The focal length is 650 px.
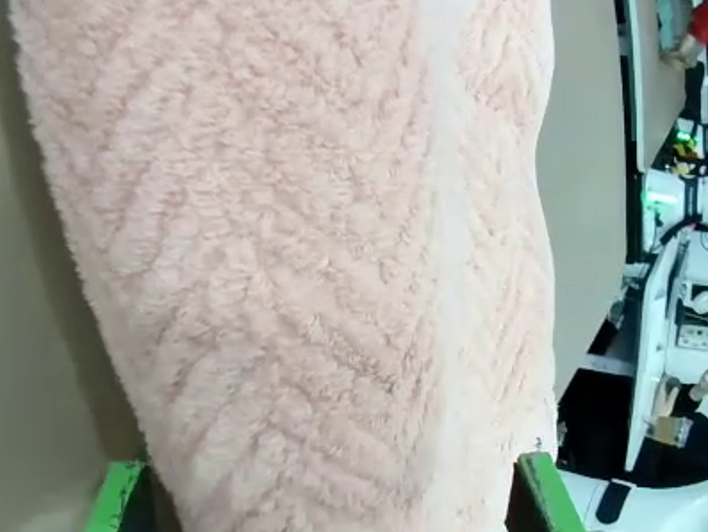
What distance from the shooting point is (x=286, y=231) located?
12.0cm

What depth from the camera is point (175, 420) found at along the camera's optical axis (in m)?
0.12

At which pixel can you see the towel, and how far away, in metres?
(300, 231), 0.121 metres

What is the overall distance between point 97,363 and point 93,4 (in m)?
0.09

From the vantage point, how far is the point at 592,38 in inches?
21.13

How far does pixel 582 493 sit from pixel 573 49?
44.0 cm

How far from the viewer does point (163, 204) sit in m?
0.11

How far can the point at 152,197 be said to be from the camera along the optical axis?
0.11 meters

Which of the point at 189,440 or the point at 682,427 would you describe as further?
the point at 682,427

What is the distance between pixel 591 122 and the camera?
21.02 inches

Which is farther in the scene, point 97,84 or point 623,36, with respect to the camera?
point 623,36

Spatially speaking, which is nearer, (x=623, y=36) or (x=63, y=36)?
(x=63, y=36)

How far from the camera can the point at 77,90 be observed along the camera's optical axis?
106 mm

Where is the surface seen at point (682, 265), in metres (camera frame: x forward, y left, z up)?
(2.018, -1.119, 0.012)

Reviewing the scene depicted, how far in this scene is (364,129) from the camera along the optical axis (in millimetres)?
123

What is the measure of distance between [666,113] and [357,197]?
5.899 feet

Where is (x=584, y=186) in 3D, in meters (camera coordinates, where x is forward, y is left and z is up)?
(0.518, -0.193, 0.067)
